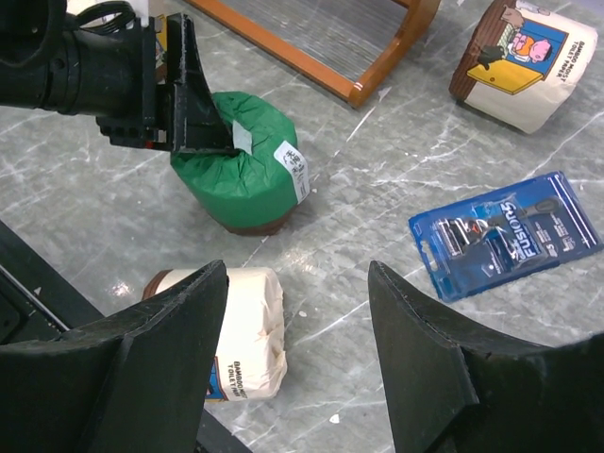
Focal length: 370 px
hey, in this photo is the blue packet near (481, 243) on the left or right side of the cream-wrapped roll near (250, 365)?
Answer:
right
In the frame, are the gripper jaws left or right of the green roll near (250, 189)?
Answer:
right
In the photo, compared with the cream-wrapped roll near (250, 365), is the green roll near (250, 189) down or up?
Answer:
up
